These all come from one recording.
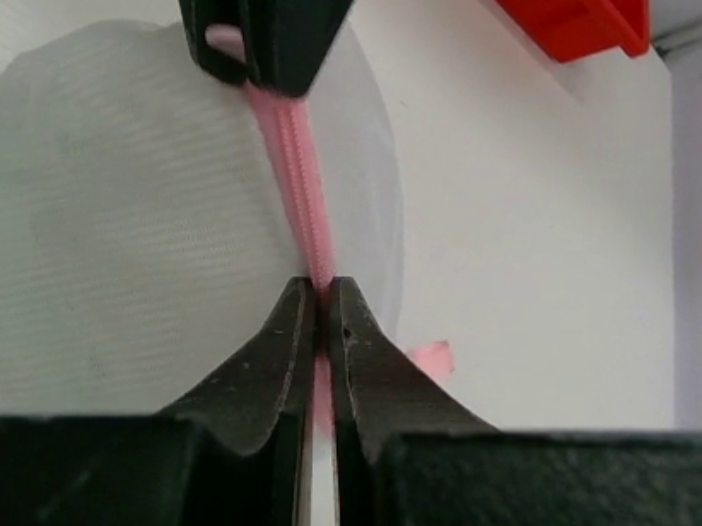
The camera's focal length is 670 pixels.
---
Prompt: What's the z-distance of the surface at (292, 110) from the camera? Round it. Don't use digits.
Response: five inches

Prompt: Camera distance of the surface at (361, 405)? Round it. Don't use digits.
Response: three inches

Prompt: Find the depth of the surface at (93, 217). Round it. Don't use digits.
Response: seven inches

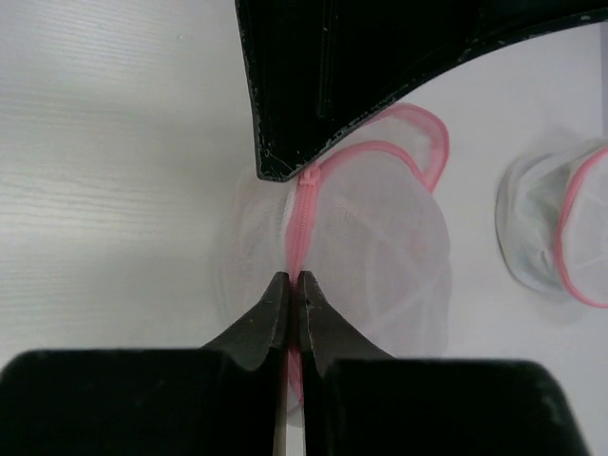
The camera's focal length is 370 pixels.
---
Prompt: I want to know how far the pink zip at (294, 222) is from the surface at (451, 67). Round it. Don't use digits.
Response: three inches

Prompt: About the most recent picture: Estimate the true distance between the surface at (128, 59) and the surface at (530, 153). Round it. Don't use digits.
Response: sixteen inches

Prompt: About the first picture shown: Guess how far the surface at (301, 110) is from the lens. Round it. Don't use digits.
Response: five inches

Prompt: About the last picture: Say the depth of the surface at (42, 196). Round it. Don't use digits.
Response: eight inches

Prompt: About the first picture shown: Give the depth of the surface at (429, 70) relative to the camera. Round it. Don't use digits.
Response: eighteen inches

